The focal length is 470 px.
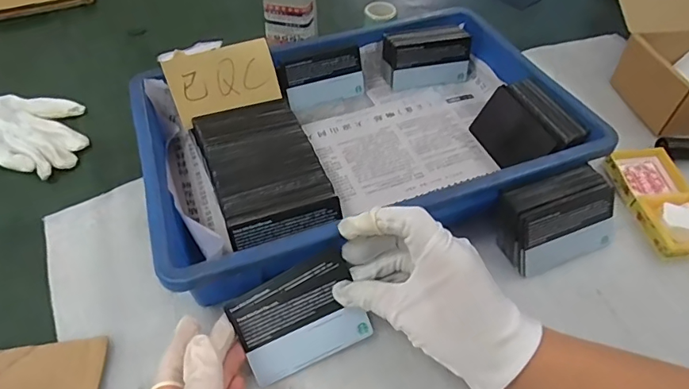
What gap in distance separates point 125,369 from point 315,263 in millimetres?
149

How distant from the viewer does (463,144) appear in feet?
1.509

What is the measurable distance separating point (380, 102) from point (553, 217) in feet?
0.730

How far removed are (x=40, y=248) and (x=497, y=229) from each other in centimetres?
37.9

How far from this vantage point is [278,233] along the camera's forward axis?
351 mm

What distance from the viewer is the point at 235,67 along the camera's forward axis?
0.414m

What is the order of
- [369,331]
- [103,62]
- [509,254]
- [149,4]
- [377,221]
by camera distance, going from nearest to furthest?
[377,221], [369,331], [509,254], [103,62], [149,4]

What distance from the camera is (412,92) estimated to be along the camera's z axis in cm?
51.6

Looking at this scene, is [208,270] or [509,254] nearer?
[208,270]

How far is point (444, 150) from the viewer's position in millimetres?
457

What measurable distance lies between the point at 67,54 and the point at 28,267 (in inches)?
13.32

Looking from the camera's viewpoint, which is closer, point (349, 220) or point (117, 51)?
point (349, 220)

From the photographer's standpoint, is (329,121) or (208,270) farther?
(329,121)

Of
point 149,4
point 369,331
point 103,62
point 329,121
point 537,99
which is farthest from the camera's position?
point 149,4

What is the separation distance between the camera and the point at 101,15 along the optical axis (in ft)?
2.112

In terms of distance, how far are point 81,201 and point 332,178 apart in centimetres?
23.2

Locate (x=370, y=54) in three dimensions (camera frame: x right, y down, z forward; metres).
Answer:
(0.029, -0.152, 0.513)

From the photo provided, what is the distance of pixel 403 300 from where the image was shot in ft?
0.974

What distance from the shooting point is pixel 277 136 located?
0.406 metres

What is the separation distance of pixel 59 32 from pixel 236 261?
1.659 feet

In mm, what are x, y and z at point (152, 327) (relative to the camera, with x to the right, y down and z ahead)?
(-141, 97, 345)

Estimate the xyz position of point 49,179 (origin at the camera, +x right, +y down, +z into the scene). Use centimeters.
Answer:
(-27.6, -1.4, 44.0)

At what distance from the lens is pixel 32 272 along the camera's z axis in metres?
0.375
